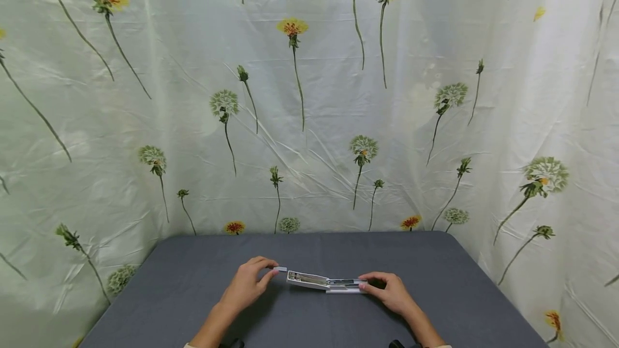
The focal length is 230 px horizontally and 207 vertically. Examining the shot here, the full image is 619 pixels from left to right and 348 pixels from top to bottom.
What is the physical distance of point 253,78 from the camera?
1.865 feet

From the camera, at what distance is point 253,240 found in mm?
782

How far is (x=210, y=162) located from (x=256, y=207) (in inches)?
8.66

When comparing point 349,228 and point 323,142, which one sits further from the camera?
point 349,228

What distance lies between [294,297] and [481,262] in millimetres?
552

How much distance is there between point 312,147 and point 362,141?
0.146 meters

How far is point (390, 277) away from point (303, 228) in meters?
0.338

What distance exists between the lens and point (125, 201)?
625 millimetres

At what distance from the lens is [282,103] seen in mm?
604

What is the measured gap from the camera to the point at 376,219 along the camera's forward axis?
78.9cm

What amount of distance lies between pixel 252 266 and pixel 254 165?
12.31 inches

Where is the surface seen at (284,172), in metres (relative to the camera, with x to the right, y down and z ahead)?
(-0.087, -0.004, 0.702)

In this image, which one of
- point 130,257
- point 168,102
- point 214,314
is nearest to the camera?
point 214,314

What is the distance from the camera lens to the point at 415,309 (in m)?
0.488

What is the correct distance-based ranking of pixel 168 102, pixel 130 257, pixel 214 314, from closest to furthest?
pixel 214 314, pixel 168 102, pixel 130 257

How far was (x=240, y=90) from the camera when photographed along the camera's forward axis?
0.583 m

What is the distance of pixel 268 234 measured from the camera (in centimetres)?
80.8

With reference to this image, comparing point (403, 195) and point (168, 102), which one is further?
point (403, 195)

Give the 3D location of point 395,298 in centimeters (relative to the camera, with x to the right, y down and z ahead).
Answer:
(18.7, 31.3, 51.2)

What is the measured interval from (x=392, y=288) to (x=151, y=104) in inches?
30.87

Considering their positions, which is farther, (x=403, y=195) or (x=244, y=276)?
(x=403, y=195)

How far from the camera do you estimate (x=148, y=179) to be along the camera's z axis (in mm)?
675

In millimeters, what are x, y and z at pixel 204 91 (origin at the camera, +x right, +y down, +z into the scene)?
(-276, -232, 577)
